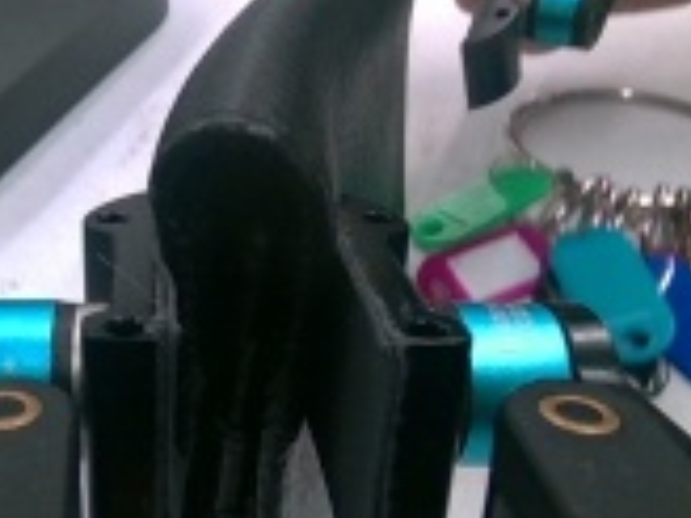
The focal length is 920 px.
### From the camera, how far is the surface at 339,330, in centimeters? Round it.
9 cm

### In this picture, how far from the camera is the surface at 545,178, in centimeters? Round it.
30 cm

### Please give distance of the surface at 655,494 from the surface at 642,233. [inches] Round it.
9 in

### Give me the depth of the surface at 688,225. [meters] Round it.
0.28 m

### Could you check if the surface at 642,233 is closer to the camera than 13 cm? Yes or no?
no

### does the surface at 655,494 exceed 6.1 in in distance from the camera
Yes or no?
no

